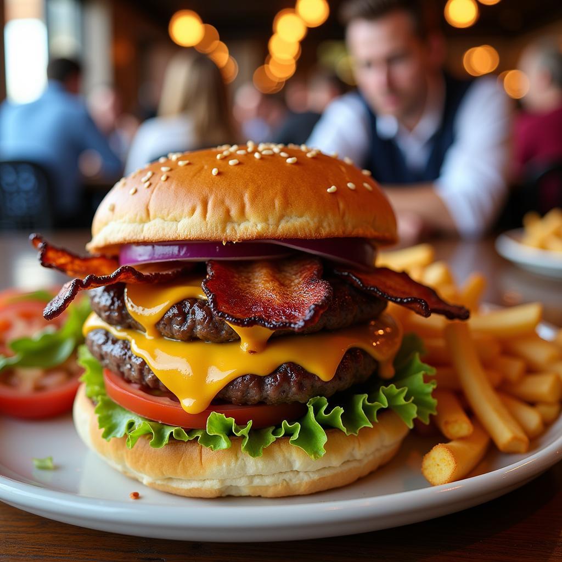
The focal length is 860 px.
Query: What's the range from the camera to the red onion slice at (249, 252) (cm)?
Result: 32.8 cm
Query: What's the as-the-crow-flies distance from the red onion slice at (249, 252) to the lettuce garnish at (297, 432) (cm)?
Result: 7.2 cm
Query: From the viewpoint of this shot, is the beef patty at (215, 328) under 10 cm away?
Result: no
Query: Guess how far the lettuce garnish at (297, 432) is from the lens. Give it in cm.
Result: 30.2 cm
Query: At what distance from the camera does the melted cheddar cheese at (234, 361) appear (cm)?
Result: 30.8 cm
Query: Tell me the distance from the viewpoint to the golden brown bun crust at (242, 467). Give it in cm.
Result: 29.9 cm
